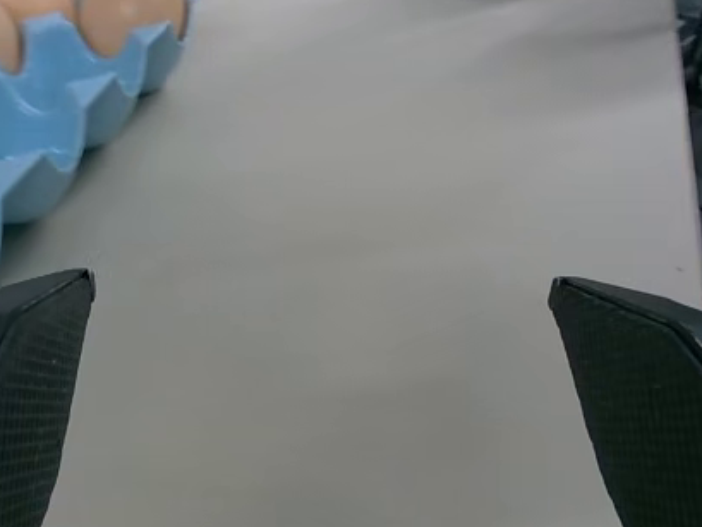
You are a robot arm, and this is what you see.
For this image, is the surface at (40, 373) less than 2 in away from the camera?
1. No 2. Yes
1
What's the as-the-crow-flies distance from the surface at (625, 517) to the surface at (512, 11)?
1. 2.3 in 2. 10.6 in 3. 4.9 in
2
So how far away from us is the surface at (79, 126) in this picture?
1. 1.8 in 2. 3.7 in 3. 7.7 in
3
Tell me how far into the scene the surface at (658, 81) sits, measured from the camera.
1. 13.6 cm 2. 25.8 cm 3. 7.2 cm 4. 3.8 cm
2
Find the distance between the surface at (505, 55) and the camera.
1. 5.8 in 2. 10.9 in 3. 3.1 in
2
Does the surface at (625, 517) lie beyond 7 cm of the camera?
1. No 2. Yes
2
